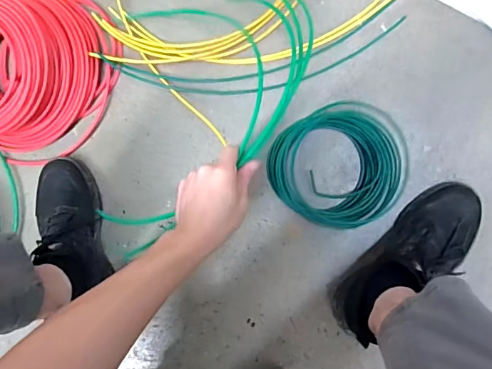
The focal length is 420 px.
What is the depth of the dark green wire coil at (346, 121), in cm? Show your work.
Edges: (265, 163), (408, 163)
Real span ≈ 21.5 cm
Span in pixels = 408 − 265 = 143 px
Depth = focal length × real span ÷ span in pixels = 420 × 21.5 ÷ 143 = 63.1 cm
